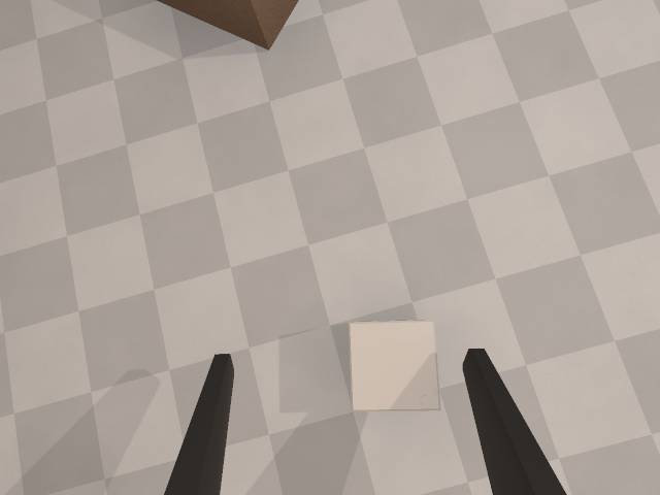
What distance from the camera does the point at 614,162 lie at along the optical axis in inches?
7.15

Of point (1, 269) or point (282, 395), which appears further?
point (1, 269)

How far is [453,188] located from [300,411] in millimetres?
118

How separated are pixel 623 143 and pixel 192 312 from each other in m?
0.205

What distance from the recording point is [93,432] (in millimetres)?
182

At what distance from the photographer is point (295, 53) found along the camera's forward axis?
0.671ft

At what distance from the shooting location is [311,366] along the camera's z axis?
0.178 metres

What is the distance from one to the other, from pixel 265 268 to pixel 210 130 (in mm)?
73

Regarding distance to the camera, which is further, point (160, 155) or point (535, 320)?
point (160, 155)

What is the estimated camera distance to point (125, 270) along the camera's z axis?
0.633 ft

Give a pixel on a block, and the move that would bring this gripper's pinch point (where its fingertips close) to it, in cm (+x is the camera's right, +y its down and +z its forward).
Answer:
(393, 366), offset (1.6, 0.5, 0.8)

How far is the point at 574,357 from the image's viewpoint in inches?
6.67

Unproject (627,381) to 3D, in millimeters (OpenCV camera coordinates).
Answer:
(119, 53, 166)

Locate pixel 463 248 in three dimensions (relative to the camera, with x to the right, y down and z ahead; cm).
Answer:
(5.8, 0.0, 18.1)

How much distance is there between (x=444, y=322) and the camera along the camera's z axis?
0.176 meters

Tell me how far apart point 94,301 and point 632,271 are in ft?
0.774

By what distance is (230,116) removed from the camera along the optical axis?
0.662 feet
